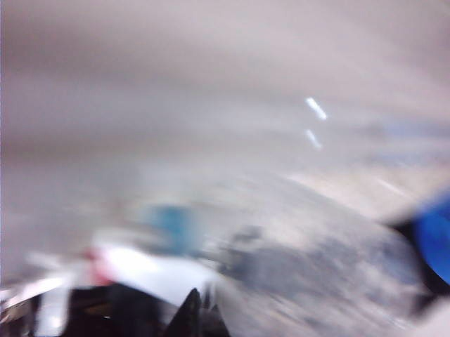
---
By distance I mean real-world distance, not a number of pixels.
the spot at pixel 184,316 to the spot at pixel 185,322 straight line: 2 mm
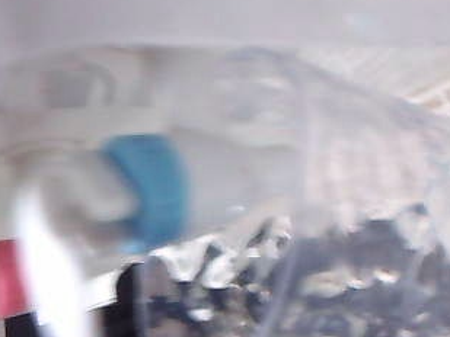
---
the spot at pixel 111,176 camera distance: 127 mm
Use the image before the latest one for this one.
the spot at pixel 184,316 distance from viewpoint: 83 mm
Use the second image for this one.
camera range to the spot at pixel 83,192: 124 mm
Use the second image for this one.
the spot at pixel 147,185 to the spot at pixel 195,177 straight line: 10 mm
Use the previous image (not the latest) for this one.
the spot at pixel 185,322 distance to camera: 81 mm
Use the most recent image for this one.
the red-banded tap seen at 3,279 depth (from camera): 213 mm
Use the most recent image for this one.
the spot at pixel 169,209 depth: 130 mm
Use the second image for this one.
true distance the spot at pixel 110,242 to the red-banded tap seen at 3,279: 100 mm
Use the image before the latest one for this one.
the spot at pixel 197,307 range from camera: 89 mm
